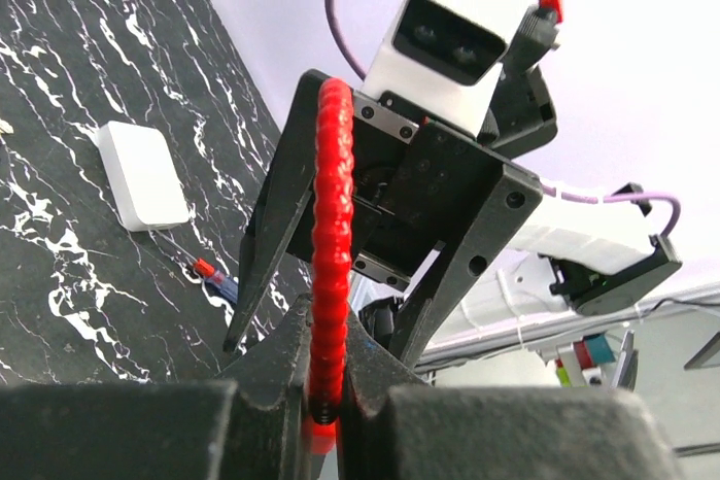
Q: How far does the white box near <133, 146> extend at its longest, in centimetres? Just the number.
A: 10.7
